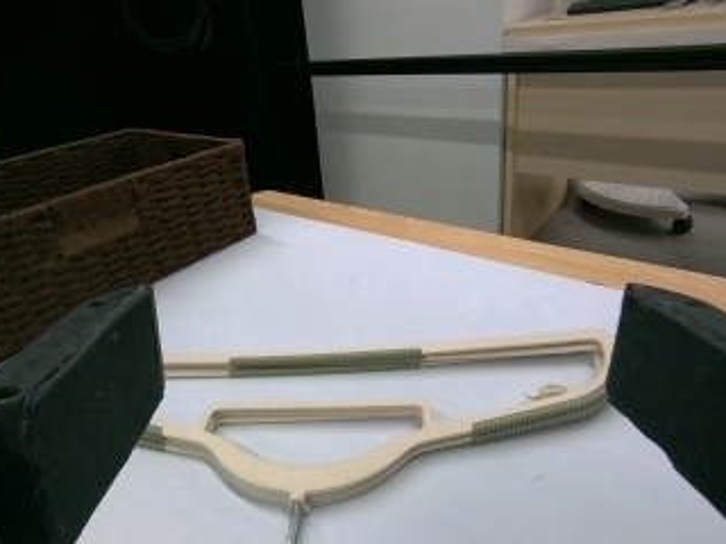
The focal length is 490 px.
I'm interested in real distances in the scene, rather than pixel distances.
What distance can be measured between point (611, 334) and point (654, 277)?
15.6cm

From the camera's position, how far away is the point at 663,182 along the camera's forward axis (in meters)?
1.33

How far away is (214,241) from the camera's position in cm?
57.3

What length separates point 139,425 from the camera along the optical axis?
8.2 cm

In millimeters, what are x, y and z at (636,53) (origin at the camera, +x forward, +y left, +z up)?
(948, -514, 413)

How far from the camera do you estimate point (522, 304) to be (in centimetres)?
42.9

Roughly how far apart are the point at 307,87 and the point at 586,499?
167.0 centimetres

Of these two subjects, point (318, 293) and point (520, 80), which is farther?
point (520, 80)

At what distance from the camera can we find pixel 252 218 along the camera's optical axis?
61.1 cm

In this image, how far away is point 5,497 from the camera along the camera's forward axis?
0.06 metres

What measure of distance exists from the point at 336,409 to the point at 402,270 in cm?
20.3

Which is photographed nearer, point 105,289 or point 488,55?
point 105,289

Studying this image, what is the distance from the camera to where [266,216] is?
0.67m

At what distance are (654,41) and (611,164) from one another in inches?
12.64

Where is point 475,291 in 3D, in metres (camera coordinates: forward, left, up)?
(0.455, -0.102, -0.018)

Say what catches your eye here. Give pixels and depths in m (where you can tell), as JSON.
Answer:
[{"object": "hanger", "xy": [370, 438]}, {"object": "basket", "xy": [30, 241], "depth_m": 0.419}]

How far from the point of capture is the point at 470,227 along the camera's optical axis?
1.71 metres

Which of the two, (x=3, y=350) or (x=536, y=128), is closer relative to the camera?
(x=3, y=350)
